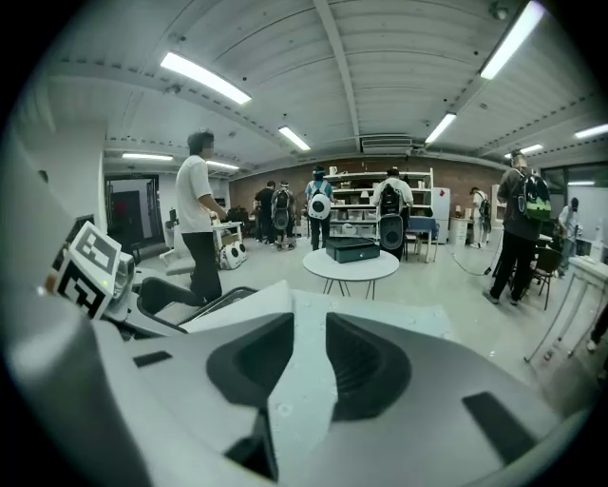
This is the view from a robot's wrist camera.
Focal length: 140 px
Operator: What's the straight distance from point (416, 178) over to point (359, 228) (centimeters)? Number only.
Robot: 216.3
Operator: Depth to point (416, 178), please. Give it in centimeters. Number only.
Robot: 318.6
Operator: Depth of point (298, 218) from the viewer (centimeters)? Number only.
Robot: 502.9
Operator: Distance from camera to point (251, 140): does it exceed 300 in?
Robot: No.
